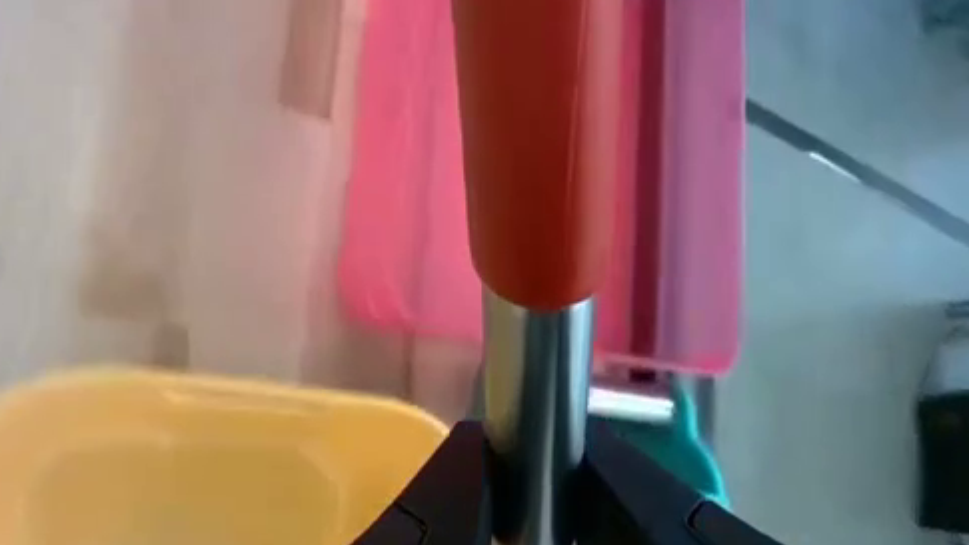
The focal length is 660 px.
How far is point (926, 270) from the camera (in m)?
2.42
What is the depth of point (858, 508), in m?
2.03
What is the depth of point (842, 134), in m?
2.19
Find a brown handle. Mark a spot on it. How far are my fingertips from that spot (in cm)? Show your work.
Where the fingertips would meet: pixel (542, 457), depth ≈ 10.9 cm
Brown handle: pixel (536, 36), depth ≈ 6.2 cm
Ahead = object depth − fingertip depth = 6.2 − 10.9 = -4.7 cm
Right of the fingertips ≈ -0.5 cm
Down from the fingertips ≈ -4.8 cm
Straight-line distance = √(ahead² + right² + down²) = √((-4.7)² + (-0.5)² + (-4.8)²) = 6.7 cm
